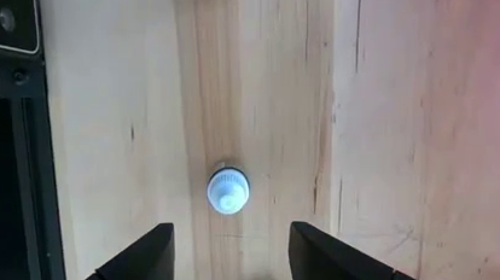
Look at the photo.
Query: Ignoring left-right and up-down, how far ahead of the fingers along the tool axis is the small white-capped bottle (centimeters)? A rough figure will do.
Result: About 5 centimeters, forward only.
